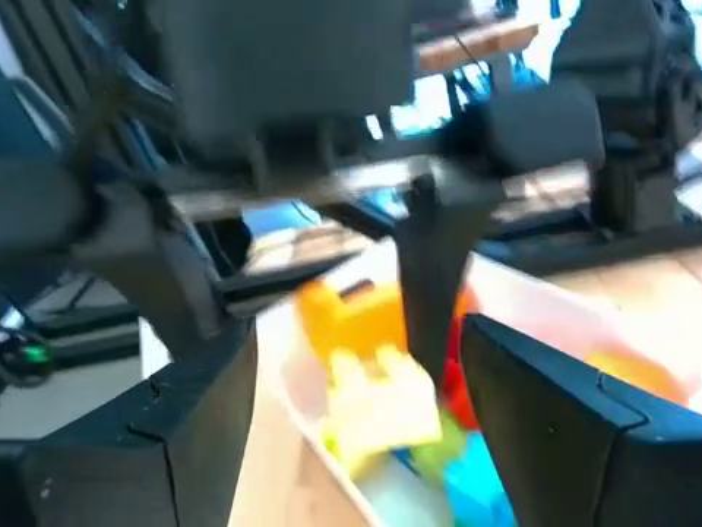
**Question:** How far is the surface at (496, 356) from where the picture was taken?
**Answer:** 94 mm from the camera.

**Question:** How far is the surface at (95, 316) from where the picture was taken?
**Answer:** 485 mm from the camera.

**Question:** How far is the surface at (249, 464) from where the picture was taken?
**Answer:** 303 mm from the camera.

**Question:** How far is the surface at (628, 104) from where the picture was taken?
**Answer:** 301 mm from the camera.

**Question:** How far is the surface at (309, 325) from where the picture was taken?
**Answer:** 289 mm from the camera.

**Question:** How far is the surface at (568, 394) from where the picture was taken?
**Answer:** 73 mm from the camera.

